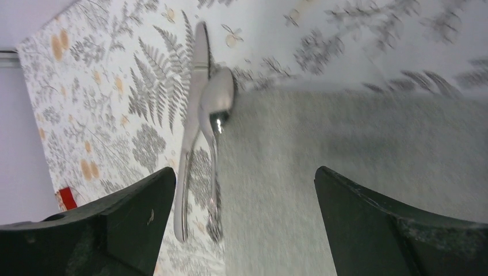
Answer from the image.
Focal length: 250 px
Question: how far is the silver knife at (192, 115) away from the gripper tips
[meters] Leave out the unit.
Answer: 0.094

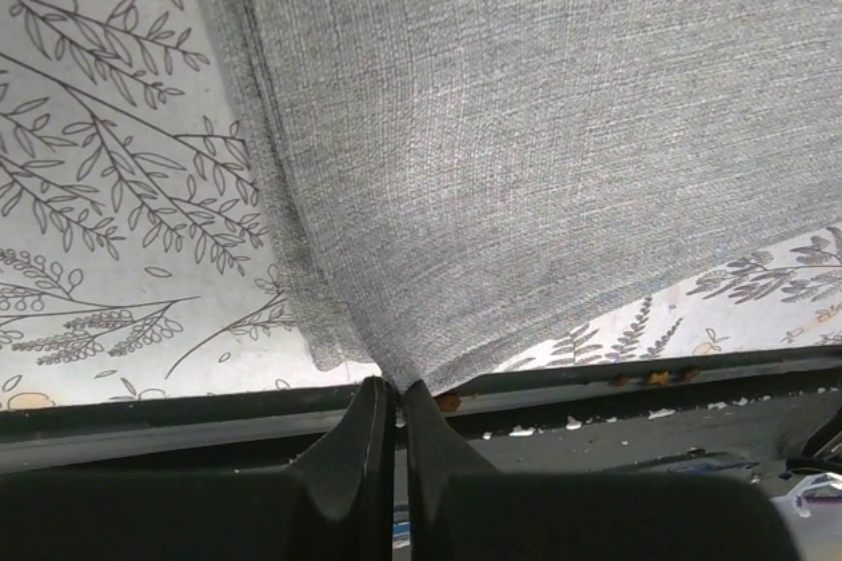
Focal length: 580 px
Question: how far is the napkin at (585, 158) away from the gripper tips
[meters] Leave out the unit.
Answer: 0.075

